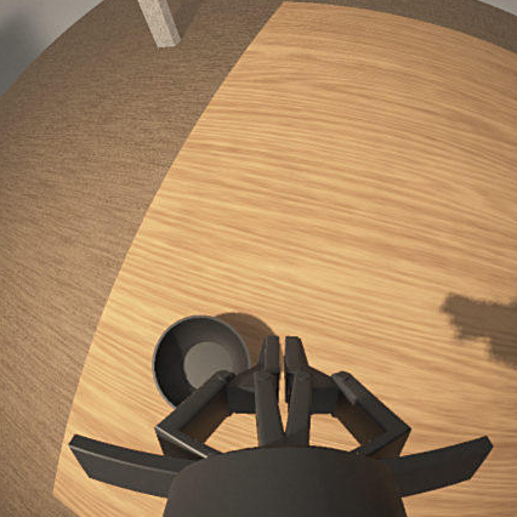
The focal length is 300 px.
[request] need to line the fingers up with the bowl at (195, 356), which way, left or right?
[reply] left
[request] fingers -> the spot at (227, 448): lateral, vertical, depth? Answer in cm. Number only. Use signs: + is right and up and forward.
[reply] [-5.0, -18.6, 7.7]
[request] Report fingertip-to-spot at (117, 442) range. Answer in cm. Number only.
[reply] 28.9
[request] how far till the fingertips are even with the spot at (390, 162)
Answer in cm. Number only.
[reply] 27.3
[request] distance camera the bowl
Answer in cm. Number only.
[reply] 30.1
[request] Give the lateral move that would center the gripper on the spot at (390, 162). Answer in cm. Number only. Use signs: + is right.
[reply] 14.9
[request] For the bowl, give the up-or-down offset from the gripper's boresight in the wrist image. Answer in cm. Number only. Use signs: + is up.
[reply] -10.8
